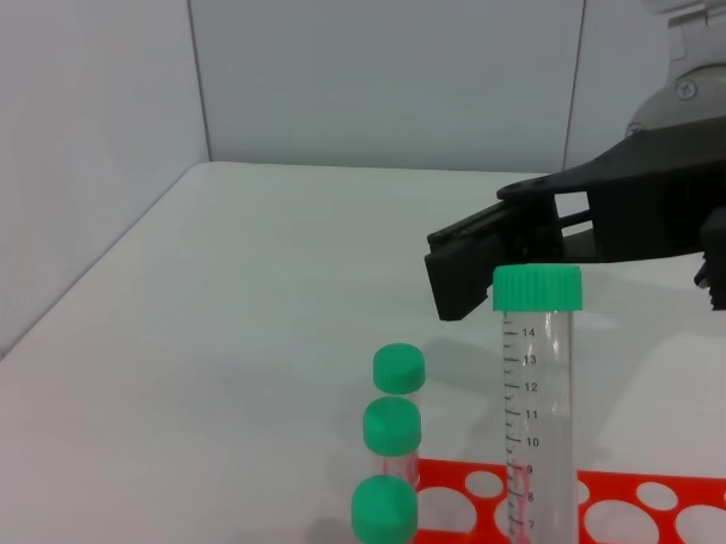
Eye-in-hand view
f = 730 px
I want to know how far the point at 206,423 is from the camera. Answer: 0.428 m.
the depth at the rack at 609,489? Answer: 0.312 m.
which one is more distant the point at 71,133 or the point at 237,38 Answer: The point at 237,38.
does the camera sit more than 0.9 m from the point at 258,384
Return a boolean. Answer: False
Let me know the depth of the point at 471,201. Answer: 0.688 m.
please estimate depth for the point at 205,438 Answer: 0.417 m.
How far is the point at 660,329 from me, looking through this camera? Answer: 0.507 m.
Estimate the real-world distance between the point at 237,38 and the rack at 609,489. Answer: 0.566 m.
